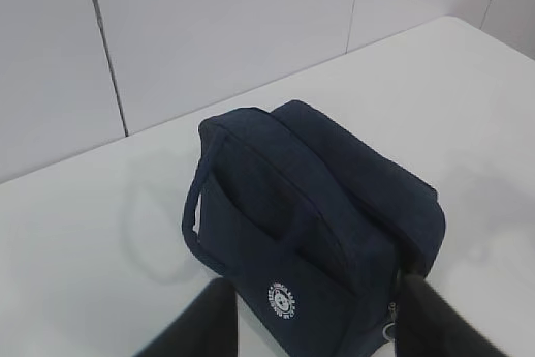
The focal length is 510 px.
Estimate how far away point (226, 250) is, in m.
0.482
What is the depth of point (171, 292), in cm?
53.6
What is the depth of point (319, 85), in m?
0.819
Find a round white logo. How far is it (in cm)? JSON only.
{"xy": [281, 299], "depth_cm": 43.9}
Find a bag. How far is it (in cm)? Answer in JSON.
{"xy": [313, 224], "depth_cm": 38.2}
